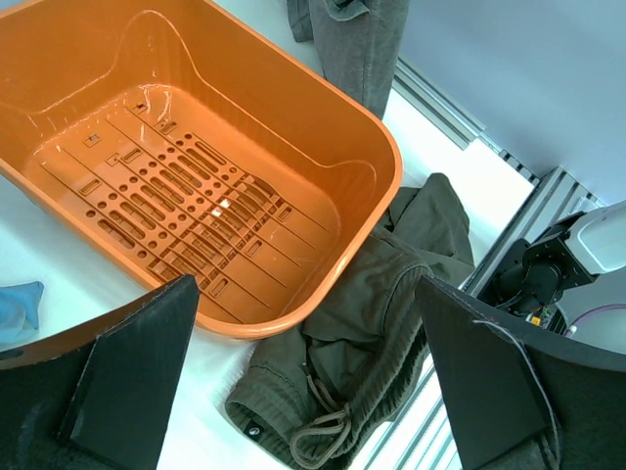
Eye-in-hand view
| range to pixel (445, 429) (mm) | 444 |
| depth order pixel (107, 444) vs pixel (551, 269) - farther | pixel (551, 269) |
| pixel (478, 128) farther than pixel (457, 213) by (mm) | 98 |
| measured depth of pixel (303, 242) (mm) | 478 |
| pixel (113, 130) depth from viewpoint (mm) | 479 |
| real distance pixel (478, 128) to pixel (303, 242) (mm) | 380 |
